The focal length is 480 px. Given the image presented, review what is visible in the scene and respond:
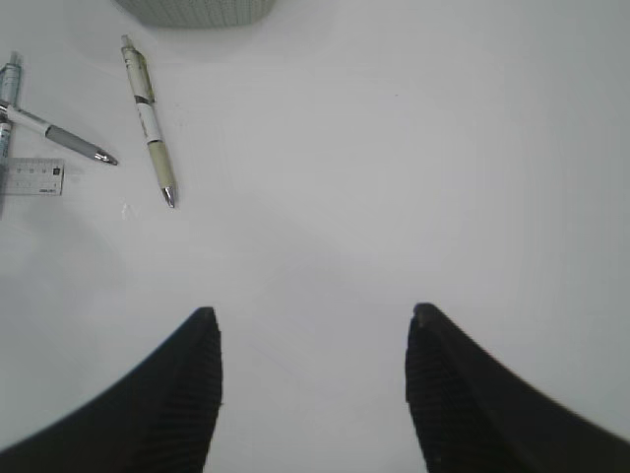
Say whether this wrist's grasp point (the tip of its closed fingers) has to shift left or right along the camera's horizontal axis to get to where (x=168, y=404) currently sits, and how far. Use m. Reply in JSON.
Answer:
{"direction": "left", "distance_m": 0.024}

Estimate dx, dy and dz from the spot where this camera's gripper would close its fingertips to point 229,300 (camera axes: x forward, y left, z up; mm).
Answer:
(268, 69, -41)

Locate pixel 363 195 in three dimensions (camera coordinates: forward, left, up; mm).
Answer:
(406, -39, 18)

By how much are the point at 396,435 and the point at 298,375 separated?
9.0 centimetres

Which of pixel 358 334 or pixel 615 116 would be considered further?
pixel 615 116

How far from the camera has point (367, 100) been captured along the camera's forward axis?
0.417 m

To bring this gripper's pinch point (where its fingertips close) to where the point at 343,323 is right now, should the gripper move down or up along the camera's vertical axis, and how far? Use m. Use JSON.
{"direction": "down", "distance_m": 0.061}

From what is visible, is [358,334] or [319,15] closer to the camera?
[358,334]

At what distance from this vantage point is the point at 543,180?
1.369ft

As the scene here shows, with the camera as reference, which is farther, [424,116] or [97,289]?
[424,116]

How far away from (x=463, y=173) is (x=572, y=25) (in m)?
0.171

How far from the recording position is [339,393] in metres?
0.386

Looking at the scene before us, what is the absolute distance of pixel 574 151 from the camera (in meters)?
0.422

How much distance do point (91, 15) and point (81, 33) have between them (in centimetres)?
1.8

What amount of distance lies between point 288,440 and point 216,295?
127mm

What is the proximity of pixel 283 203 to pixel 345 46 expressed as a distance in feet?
0.483

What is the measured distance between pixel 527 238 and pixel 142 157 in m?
0.328

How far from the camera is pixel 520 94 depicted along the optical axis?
42.5 cm

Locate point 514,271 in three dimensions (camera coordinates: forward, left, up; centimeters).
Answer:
(40.6, -16.5, -4.5)

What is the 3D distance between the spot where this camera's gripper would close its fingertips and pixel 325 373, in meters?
0.284

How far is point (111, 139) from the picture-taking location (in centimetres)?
39.9

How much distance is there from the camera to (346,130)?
412 mm

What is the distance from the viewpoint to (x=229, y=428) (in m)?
0.378

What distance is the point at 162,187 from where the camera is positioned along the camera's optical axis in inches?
15.21

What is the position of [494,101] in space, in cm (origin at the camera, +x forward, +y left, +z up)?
(42.3, -15.4, 10.0)
